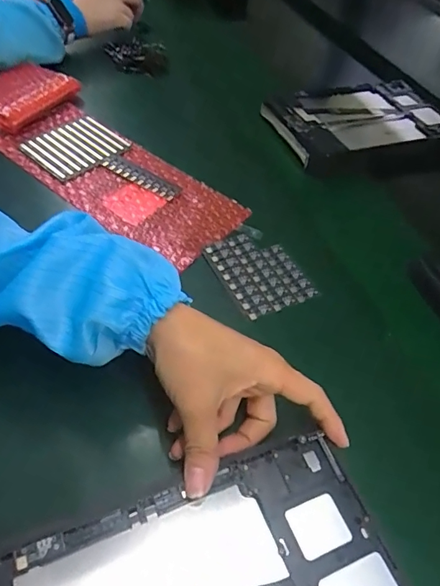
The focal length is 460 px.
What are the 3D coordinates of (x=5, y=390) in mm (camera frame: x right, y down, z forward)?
(-157, 71, 329)

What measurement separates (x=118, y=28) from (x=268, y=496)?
705mm

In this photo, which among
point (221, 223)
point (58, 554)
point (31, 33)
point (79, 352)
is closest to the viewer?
point (58, 554)

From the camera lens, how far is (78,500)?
286 millimetres

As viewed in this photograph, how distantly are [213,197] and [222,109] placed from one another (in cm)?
24.2

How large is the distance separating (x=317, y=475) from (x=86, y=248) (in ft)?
0.66

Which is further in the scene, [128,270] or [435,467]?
[435,467]

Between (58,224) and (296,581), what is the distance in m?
0.26

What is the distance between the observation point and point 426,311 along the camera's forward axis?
0.41 meters

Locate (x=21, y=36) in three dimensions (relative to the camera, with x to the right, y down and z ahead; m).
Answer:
(-0.258, -0.334, 0.584)

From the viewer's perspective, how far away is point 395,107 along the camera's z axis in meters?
0.63

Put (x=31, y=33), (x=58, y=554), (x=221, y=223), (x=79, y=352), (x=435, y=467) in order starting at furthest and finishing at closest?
(x=31, y=33) > (x=221, y=223) > (x=435, y=467) > (x=79, y=352) > (x=58, y=554)

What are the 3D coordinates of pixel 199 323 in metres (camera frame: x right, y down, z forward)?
(-0.013, 0.019, 0.286)

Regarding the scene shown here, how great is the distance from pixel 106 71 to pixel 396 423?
0.71 metres

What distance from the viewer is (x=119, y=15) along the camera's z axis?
69.3 centimetres

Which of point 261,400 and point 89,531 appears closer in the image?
point 89,531

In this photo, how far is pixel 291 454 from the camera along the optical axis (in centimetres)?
29.2

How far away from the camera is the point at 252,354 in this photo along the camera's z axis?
0.29 meters

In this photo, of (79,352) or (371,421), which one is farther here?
(371,421)

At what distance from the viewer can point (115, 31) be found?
0.71 metres

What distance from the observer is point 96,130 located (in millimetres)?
534

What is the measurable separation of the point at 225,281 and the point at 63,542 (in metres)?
0.24

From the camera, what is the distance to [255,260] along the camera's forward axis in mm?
431
